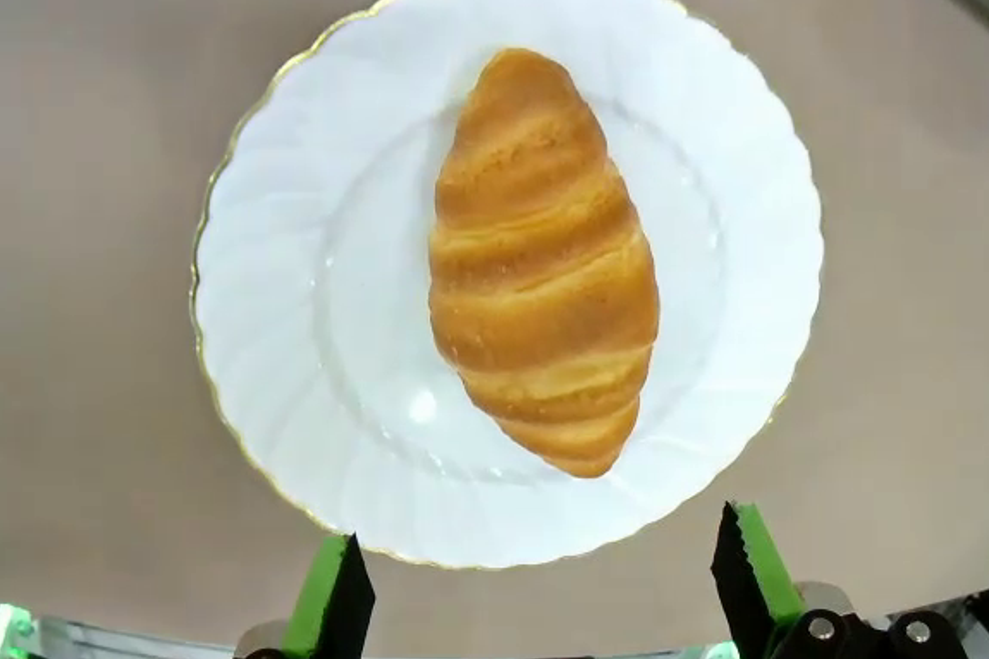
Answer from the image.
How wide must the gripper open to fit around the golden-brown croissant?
Approx. 6.4cm
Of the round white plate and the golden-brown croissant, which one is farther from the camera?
The round white plate
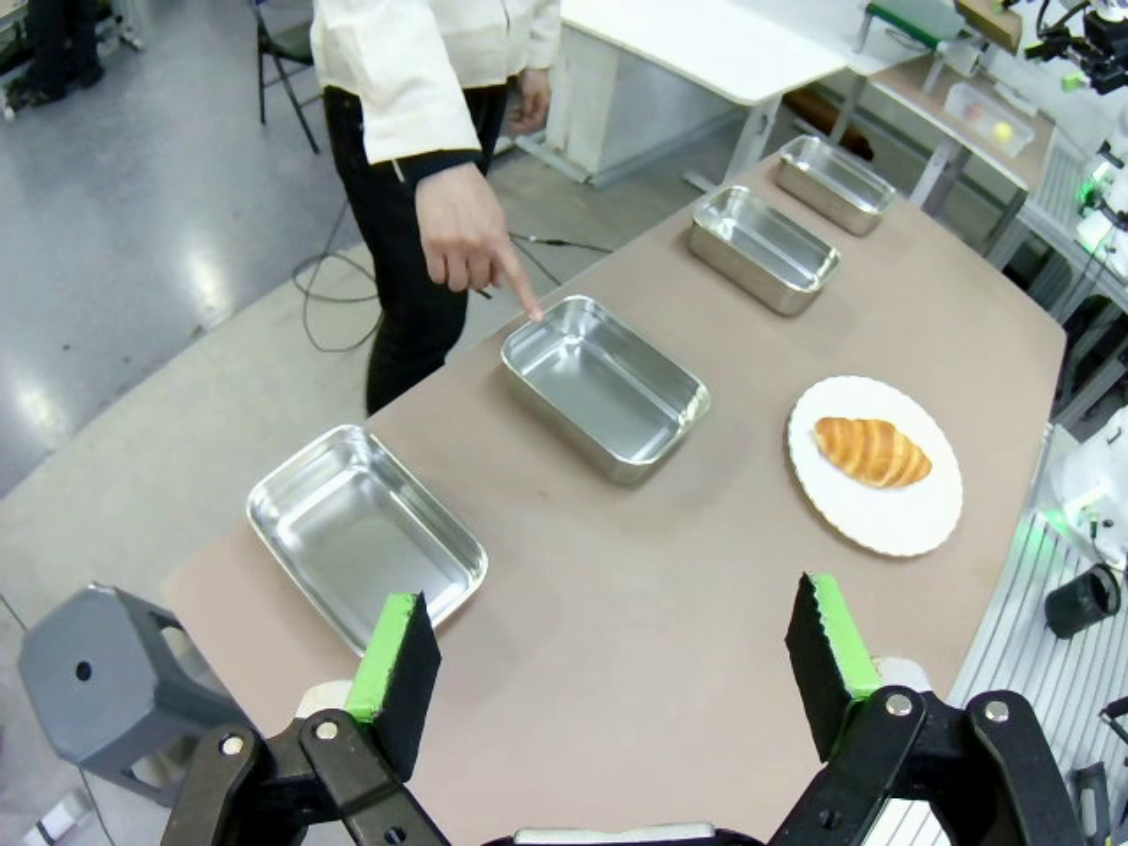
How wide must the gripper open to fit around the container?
Approx. 18.3cm
